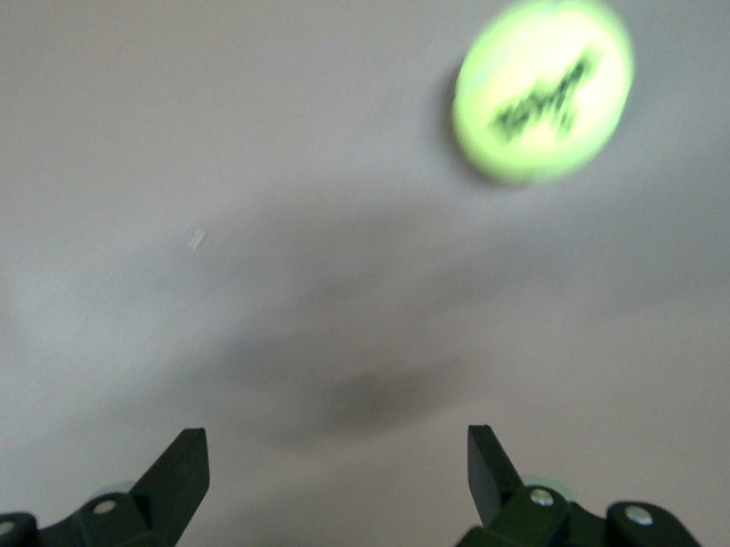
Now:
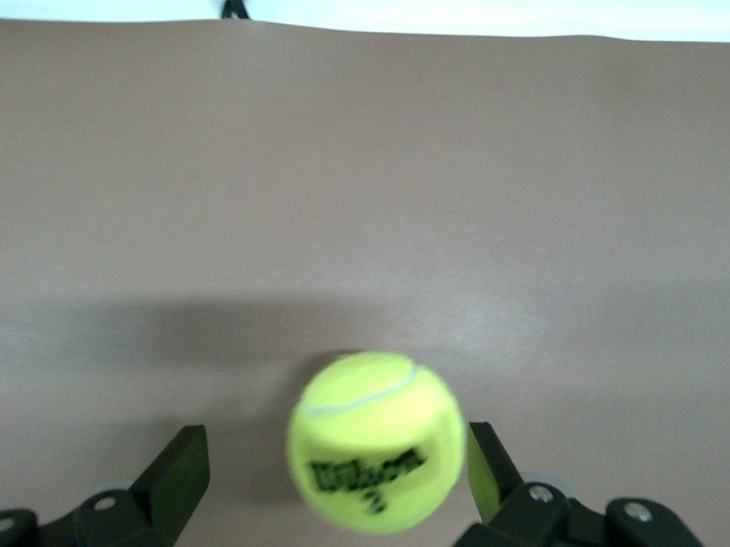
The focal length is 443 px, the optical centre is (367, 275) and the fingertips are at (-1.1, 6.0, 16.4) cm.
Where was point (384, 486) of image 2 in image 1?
[567, 102]
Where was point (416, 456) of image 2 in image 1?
[588, 66]
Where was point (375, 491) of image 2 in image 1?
[560, 111]
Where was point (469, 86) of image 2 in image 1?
out of view
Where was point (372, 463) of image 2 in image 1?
[549, 88]
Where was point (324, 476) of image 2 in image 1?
[508, 124]
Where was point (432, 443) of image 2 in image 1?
[595, 51]
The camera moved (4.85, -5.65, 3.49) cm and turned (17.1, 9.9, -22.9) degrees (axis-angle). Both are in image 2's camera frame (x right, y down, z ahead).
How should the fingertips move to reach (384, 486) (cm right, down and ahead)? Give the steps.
Same point in image 1: (567, 102)
Lens distortion: small
Corrected for the turn = (567, 102) rotated by (-17.1, -9.9, 22.9) degrees = (496, 311)
Disparity in y = 311 - 486 = -175 px
Pixels from centre = 311 - 275 = 36 px
Depth = (focal length · move down - pixels from centre · move ahead) / disparity = (443 · (-5.65) - 36 · 3.49) / (-175) = (-2502.95 - 125.64) / (-175) = -2628.59 / (-175) = 15.0 cm
Right of the camera = (x - centre x) · depth / focal length = (384 - 367) · 15.0 / 443 = 0.6 cm
Down from the camera = (y - centre y) · depth / focal length = (486 - 275) · 15.0 / 443 = 7.1 cm
From the fingertips = (right, down, depth) - fingertips = (0.6, 7.1, 15.0) - (-1.1, 6.0, 16.4) = (1.7, 1.1, -1.4) cm
Would closing now pinch that exact spot? maybe
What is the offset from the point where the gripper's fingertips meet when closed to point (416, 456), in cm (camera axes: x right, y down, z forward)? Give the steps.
Same point in image 1: (588, 66)
Lens distortion: small
Corrected for the turn = (588, 66) rotated by (-17.1, -9.9, 22.9) degrees = (521, 290)
Disparity in y = 290 - 456 = -166 px
Pixels from centre = 290 - 275 = 15 px
Depth = (focal length · move down - pixels from centre · move ahead) / disparity = (443 · (-5.65) - 15 · 3.49) / (-166) = (-2502.95 - 52.35) / (-166) = -2555.3 / (-166) = 15.4 cm
Right of the camera = (x - centre x) · depth / focal length = (416 - 367) · 15.4 / 443 = 1.7 cm
Down from the camera = (y - centre y) · depth / focal length = (456 - 275) · 15.4 / 443 = 6.3 cm
From the fingertips = (right, down, depth) - fingertips = (1.7, 6.3, 15.4) - (-1.1, 6.0, 16.4) = (2.8, 0.3, -1.0) cm
Would closing now pinch that exact spot? maybe
